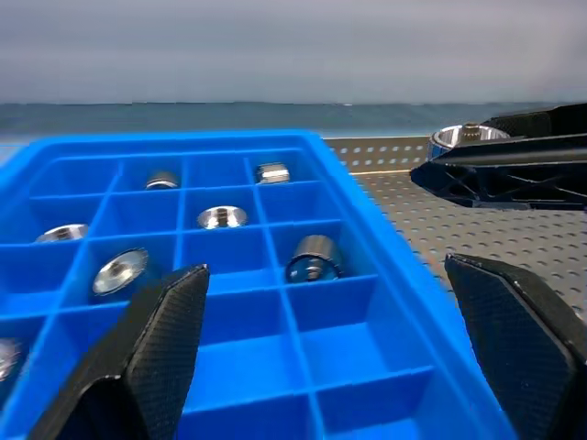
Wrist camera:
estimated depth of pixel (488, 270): 8.4 centimeters
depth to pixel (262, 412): 13.0 centimeters
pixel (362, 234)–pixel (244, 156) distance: 14.1 centimeters
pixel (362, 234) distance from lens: 20.5 centimeters
